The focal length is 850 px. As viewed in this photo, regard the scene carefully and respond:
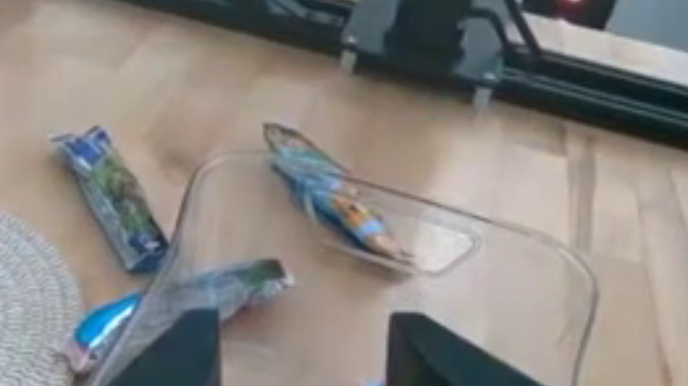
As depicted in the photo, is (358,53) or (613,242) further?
(358,53)

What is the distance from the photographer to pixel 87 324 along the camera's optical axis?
0.380 m

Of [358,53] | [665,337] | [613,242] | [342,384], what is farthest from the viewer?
[358,53]

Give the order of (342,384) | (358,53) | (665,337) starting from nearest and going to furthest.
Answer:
(342,384)
(665,337)
(358,53)

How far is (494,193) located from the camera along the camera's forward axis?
0.588 m

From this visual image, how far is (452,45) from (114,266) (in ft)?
1.126

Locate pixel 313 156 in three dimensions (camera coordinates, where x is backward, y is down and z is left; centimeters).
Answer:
(-54.1, -2.3, 2.1)

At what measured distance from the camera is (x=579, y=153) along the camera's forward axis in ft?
2.130

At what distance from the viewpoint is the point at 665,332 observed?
507 millimetres

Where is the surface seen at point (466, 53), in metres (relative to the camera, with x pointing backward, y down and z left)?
(-0.681, -0.107, -0.092)

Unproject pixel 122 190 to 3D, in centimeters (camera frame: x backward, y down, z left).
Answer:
(-47.4, -0.1, 12.7)

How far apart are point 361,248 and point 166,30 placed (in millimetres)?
289

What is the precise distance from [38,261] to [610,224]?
1.200 ft

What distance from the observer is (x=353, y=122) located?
0.624 metres

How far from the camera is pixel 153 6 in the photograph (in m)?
0.708

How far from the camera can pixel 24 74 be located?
592mm

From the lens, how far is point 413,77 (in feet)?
2.244

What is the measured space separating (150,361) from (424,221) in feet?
1.517

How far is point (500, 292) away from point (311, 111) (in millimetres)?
204

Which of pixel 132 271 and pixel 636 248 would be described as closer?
pixel 132 271

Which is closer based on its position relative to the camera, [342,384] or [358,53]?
[342,384]

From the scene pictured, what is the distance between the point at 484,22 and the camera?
2.290 ft

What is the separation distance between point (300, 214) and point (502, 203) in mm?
141
